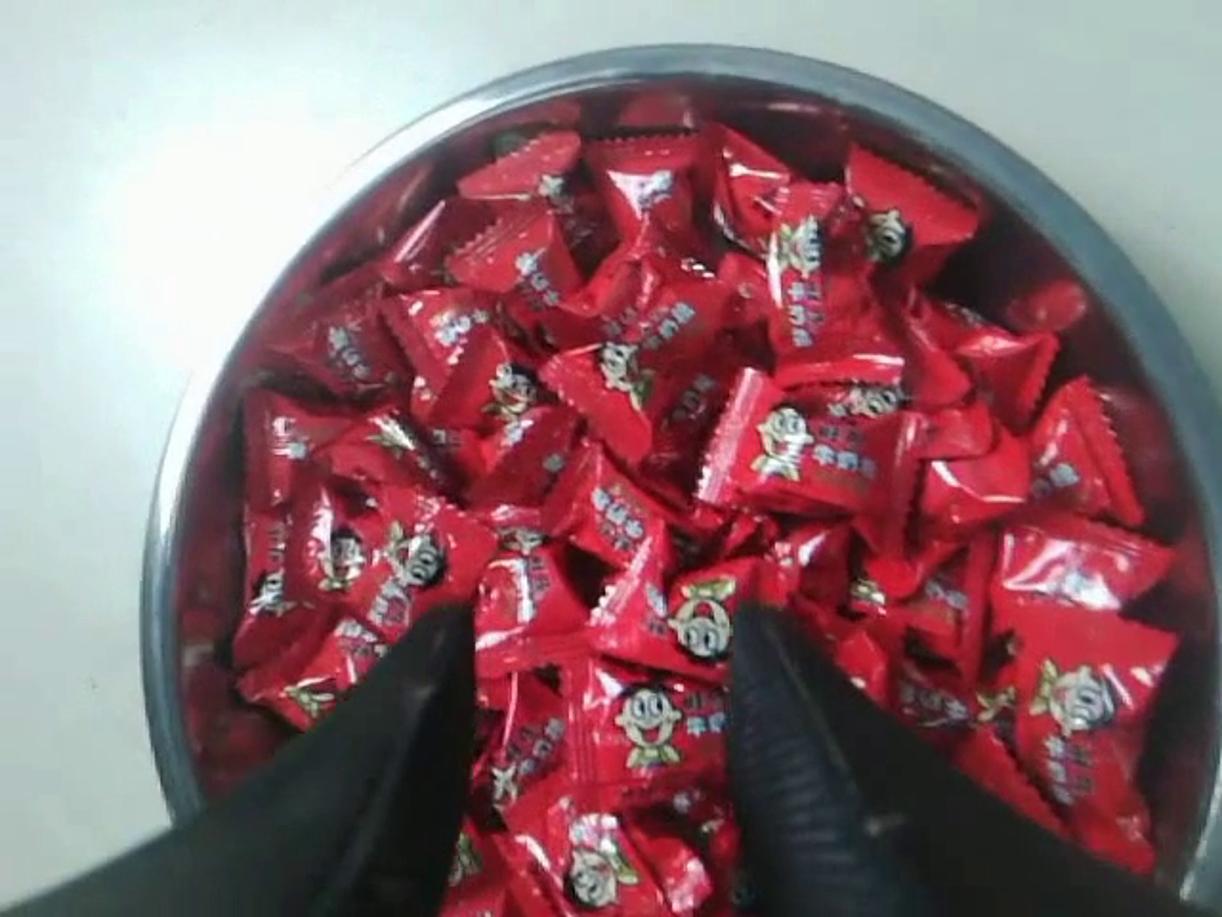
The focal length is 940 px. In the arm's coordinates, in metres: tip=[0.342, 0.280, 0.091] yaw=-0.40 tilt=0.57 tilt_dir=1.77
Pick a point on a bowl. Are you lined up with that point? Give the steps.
Bowl: at (804, 106)
Going straight down, the gripper lands at: (720, 617)
Gap right in the image ~ 0.015 m
Gap up in the image ~ 0.107 m
Image right, in the arm's axes = (cos(yaw), sin(yaw)) = (cos(-0.40), sin(-0.40)) = (0.921, -0.389)
Image up, in the arm's axes = (-sin(yaw), cos(yaw)) = (0.389, 0.921)
Move = gap right * image right + gap up * image up = 0.015 * (0.921, -0.389) + 0.107 * (0.389, 0.921) = (0.055, 0.093) m
Target = tip + move = (0.342, 0.280) + (0.055, 0.093) = (0.397, 0.373) m
Distance to move = sqrt(0.055**2 + 0.093**2) = 0.108 m
Lined up (within 0.02 m)? 0.108 >= 0.02, so no
